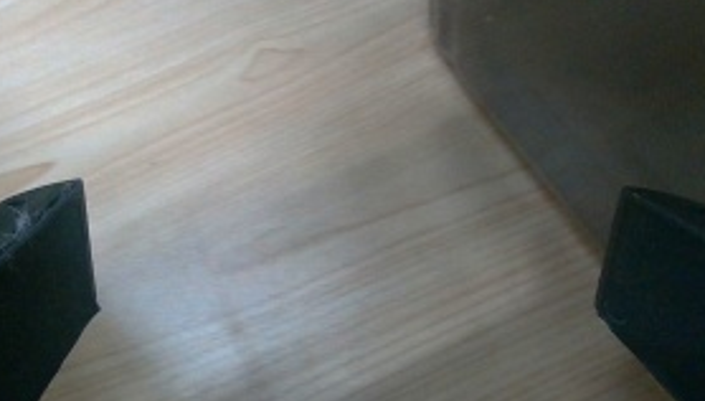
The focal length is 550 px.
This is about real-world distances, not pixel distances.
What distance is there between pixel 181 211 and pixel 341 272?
4.8 centimetres

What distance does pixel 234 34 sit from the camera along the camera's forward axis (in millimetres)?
179

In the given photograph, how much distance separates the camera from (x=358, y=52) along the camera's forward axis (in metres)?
0.174

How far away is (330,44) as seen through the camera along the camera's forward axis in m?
0.176

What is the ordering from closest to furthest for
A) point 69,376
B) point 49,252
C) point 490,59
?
point 49,252
point 69,376
point 490,59

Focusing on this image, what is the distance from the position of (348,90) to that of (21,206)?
10.7 cm

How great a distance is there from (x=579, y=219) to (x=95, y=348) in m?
0.127

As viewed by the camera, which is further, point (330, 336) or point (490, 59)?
point (490, 59)

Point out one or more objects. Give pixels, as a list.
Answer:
- box wall (645, 46)

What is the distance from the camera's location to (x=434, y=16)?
0.590 ft

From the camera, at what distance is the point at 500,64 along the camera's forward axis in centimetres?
17.0

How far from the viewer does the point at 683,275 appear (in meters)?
0.081

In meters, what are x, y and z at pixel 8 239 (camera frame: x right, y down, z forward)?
(-0.046, 0.005, 0.069)

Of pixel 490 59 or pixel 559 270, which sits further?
pixel 490 59

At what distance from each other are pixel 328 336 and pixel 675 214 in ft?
0.258

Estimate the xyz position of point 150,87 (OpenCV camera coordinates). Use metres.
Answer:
(-0.065, -0.036, 0.169)

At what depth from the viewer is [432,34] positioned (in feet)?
0.580

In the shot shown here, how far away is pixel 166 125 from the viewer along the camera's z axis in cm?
16.2
